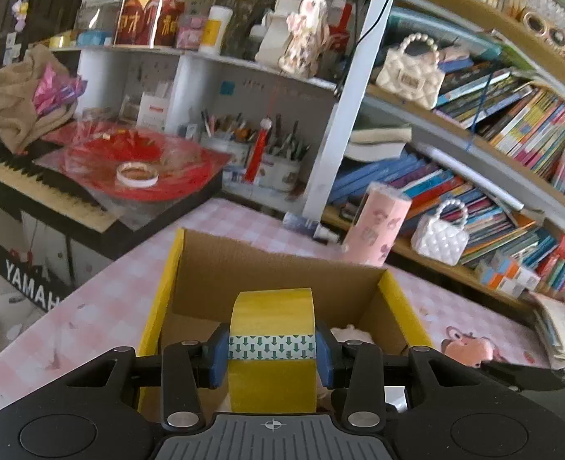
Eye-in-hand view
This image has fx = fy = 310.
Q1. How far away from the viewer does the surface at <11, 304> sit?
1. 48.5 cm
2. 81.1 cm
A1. 2.

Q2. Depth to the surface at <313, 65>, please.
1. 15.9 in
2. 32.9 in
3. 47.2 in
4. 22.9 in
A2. 4.

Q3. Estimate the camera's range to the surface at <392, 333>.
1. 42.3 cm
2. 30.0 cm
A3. 2.

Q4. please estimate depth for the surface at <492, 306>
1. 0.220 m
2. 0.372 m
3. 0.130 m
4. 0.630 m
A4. 4.

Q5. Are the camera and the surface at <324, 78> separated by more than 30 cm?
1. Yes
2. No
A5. 1.

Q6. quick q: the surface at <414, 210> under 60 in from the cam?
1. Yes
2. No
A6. 1.

